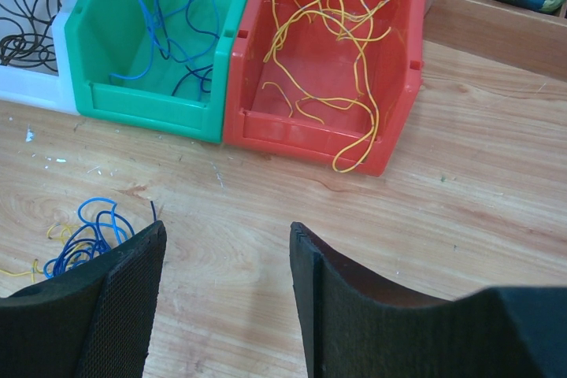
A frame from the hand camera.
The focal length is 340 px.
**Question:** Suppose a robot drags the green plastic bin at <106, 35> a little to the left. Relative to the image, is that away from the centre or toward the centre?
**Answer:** away from the centre

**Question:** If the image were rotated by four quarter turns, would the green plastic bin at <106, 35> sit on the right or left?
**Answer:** left

